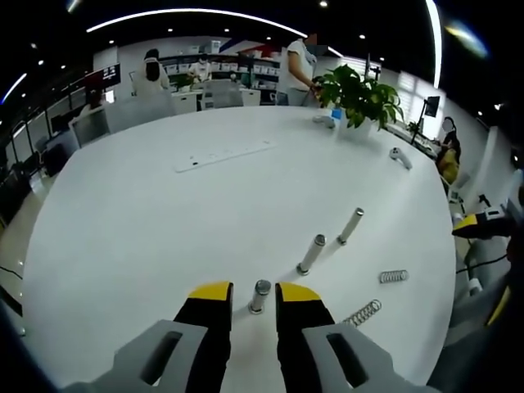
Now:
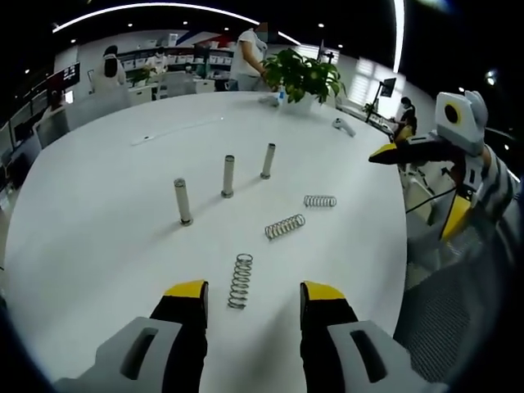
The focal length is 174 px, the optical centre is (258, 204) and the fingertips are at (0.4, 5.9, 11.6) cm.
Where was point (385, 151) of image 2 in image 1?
[467, 226]
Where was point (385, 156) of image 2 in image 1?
[466, 230]
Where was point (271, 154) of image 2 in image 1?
[356, 221]
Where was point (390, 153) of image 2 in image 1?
[471, 228]
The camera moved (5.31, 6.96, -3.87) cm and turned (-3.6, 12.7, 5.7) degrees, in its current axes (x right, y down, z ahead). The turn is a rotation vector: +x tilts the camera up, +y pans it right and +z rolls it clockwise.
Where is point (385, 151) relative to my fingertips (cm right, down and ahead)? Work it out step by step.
Same point in image 1: (467, 226)
Lens distortion: too large to triangulate
Depth by eye ≈ 18.8 cm
Right of the camera ≈ 17.9 cm
Down from the camera ≈ -7.4 cm
From the fingertips = (right, down, depth) - fingertips = (17.9, -7.4, 18.8) - (0.4, 5.9, 11.6) = (17.5, -13.3, 7.2) cm
Between the fingers? no
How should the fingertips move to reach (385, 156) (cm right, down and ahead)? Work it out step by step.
Same point in image 1: (466, 230)
Lens distortion: too large to triangulate
Depth by eye ≈ 18.7 cm
Right of the camera ≈ 17.7 cm
Down from the camera ≈ -6.6 cm
From the fingertips = (right, down, depth) - fingertips = (17.7, -6.6, 18.7) - (0.4, 5.9, 11.6) = (17.3, -12.5, 7.1) cm
Between the fingers? no
